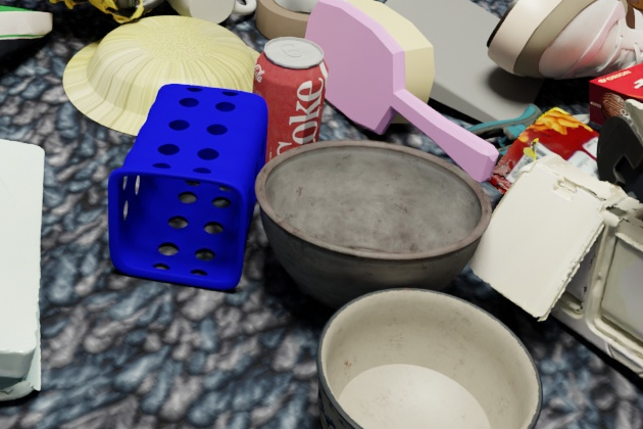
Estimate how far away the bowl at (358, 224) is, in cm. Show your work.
Opposite edges: (261, 219), (490, 219)
True size ≈ 14.4 cm
Apparent size = 490 − 261 = 229 px
Focal length ≈ 940 px
Depth = focal length × true size / apparent size = 940 × 14.4 / 229 = 59.1 cm
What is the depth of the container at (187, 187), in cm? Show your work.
Opposite edges: (187, 85), (187, 286)
True size ≈ 13.3 cm
Apparent size = 286 − 85 = 201 px
Depth = focal length × true size / apparent size = 940 × 13.3 / 201 = 62.2 cm
